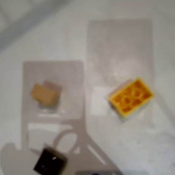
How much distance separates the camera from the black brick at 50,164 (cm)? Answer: Close to 10.1 cm.
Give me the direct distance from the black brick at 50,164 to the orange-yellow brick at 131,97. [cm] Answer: About 6.8 cm apart.
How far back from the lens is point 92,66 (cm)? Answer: About 12.0 cm from the camera.
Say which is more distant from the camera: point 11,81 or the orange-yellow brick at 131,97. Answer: That's point 11,81.
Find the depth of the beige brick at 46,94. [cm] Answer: Depth: 10.4 cm.
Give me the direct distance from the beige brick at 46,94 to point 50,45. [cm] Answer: Approximately 4.5 cm.
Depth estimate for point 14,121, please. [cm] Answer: 11.9 cm from the camera.
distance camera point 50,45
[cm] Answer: The depth is 12.8 cm.
